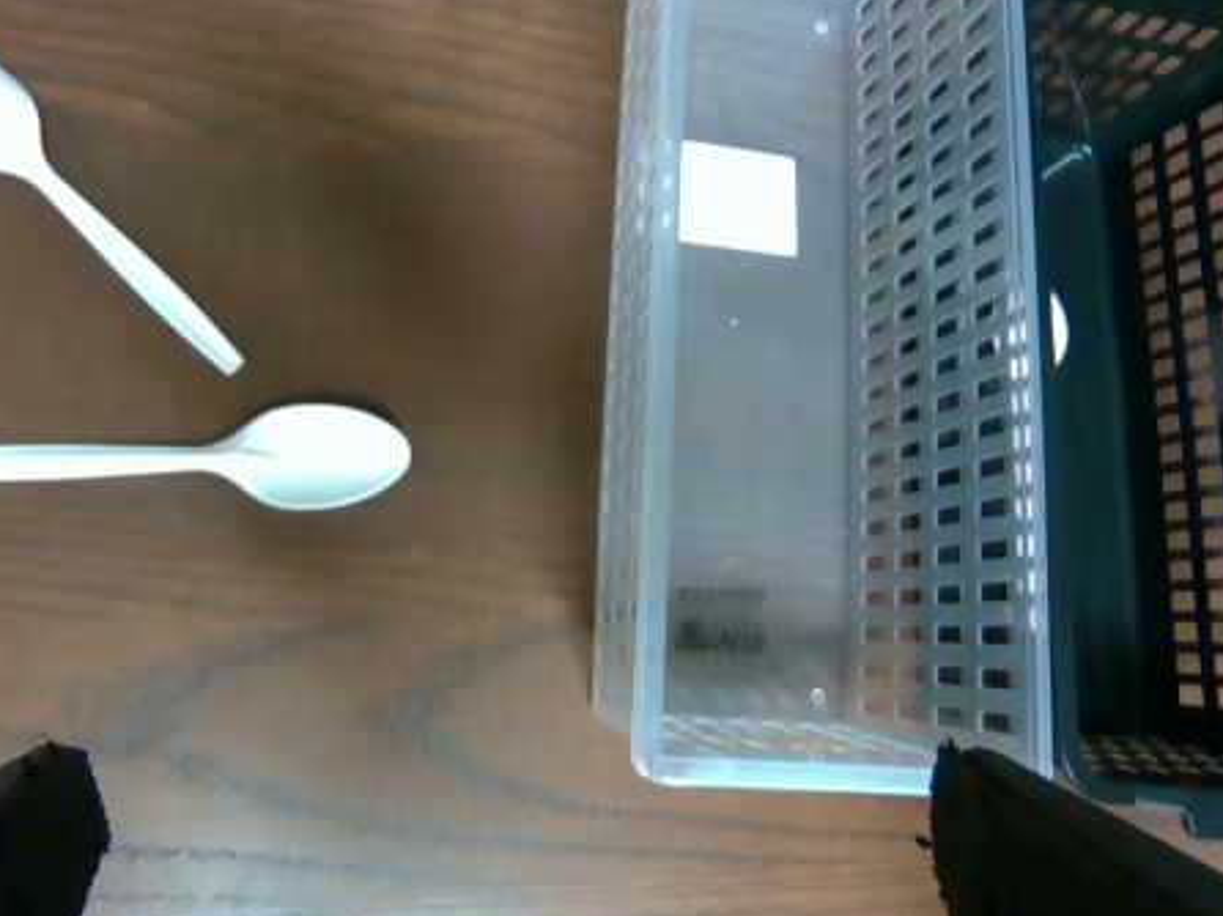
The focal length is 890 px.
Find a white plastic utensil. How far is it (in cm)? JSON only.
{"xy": [313, 456], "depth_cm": 31.4}
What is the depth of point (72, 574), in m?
0.299
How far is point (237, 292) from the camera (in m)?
0.326
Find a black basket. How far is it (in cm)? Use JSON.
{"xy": [1207, 503], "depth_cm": 34.7}
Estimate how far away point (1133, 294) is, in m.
0.385
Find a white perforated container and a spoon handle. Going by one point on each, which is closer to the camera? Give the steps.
White perforated container: pixel (824, 580), depth ≈ 35.1 cm
Spoon handle: pixel (135, 270), depth ≈ 31.8 cm
Depths: 31.8 < 35.1
Answer: spoon handle
